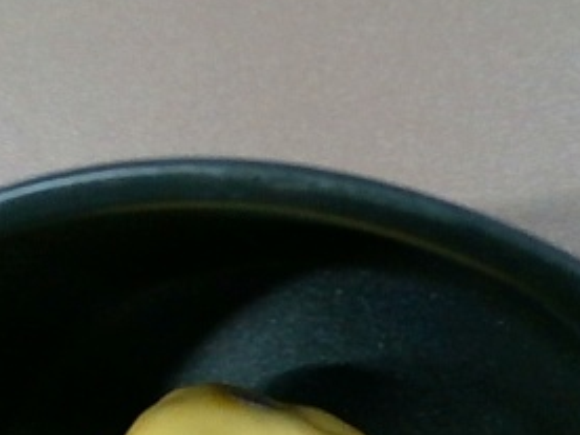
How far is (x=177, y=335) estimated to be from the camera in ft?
0.56

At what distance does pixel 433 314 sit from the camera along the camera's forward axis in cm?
16.0

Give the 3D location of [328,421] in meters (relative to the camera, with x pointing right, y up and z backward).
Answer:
(0.007, -0.034, -0.133)

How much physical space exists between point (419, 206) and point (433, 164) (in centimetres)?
9.1

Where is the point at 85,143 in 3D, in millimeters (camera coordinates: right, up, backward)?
(-46, 16, -185)

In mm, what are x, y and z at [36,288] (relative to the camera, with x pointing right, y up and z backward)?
(-42, -12, -133)

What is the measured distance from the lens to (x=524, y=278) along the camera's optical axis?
0.275 ft

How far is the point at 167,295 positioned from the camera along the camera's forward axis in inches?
6.60

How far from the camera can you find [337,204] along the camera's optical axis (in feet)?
0.28

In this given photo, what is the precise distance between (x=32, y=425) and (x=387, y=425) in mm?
74

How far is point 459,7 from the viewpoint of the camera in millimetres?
173

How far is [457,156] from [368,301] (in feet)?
0.12

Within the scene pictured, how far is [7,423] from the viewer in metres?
0.16

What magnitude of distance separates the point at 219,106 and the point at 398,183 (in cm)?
4.2

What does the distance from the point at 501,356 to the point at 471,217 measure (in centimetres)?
8.2

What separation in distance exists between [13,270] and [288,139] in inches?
2.98

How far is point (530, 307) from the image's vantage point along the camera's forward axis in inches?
6.07

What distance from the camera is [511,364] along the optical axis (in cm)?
15.6
